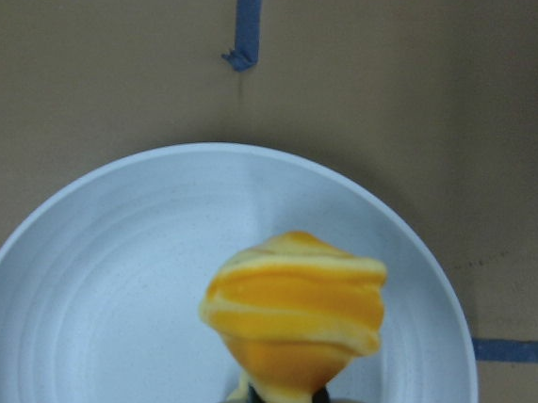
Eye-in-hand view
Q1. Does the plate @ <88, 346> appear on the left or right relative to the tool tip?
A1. I'd say left.

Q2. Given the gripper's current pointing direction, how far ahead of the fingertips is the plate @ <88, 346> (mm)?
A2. Approx. 34 millimeters.

